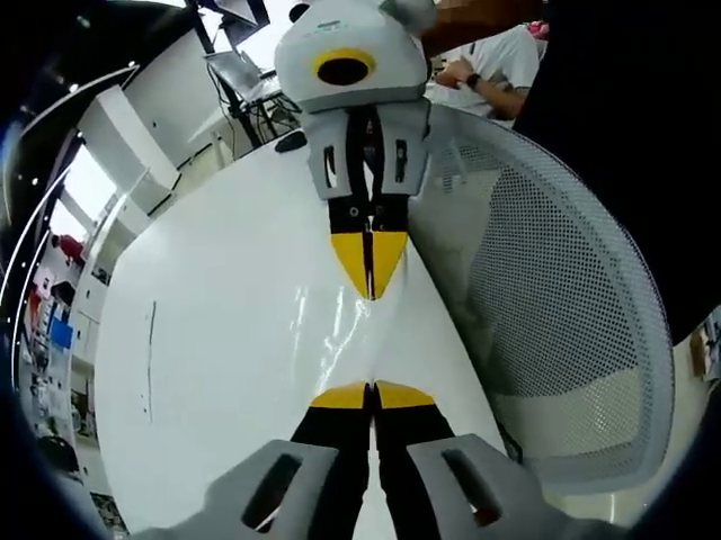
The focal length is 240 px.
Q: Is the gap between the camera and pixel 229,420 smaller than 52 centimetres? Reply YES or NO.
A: YES
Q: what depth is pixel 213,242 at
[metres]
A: approximately 0.438 metres
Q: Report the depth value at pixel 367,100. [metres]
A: approximately 0.113 metres
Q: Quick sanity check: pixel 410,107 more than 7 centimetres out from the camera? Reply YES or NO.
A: YES
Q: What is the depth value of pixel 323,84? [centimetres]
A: approximately 9.6 centimetres
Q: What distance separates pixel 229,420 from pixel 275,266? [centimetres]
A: approximately 24.5 centimetres
